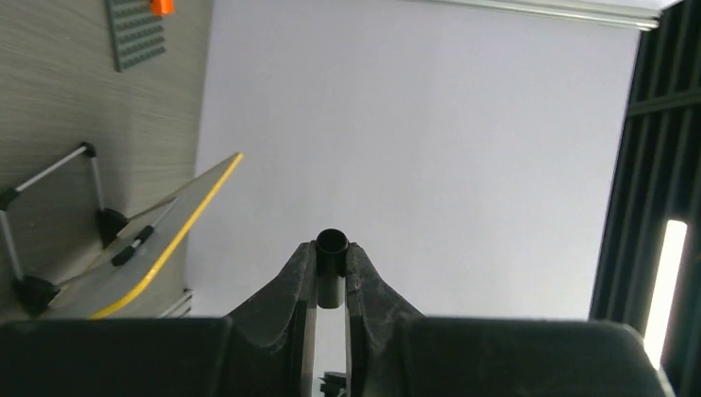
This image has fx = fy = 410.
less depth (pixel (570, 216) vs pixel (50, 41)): Pixel (50, 41).
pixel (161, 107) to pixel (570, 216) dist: 86.7 cm.
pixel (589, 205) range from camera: 91.7 cm.
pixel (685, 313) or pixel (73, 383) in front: Pixel (73, 383).
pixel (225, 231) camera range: 91.2 cm.
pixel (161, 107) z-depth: 67.8 cm.
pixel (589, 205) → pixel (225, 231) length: 81.3 cm.
